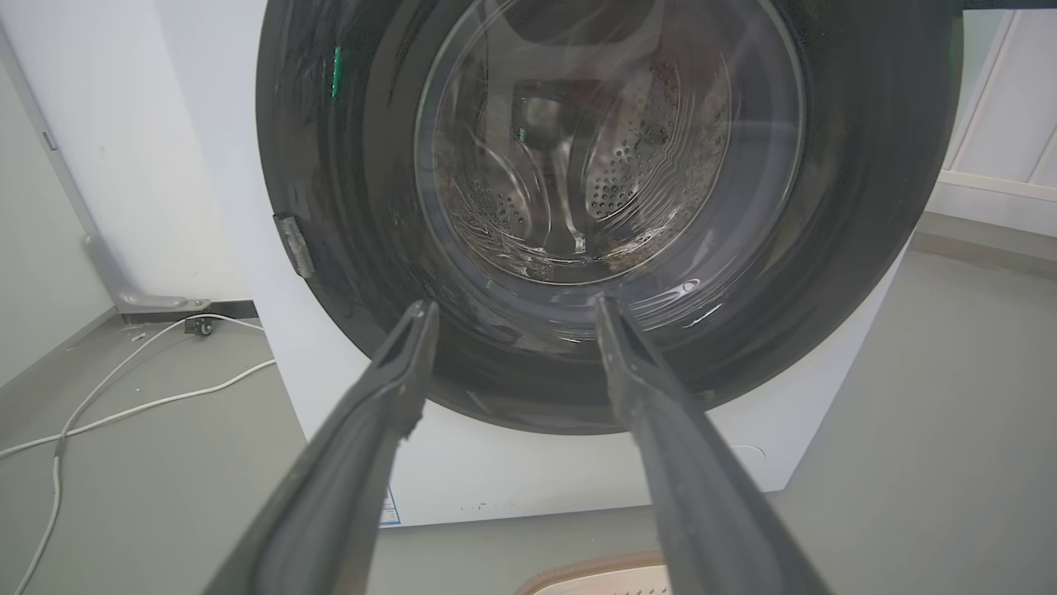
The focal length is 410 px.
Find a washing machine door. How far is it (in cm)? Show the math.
Position in the image: (841, 207)
Opposite edges: (273, 217), (919, 217)
Size in the image = 919 − 273 = 646 px
Actual size ≈ 49.2 cm
Depth = focal length × actual size / size in the image = 410 × 49.2 / 646 = 31.2 cm
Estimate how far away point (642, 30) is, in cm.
29.9
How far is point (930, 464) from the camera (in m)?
0.622
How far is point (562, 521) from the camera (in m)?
0.552
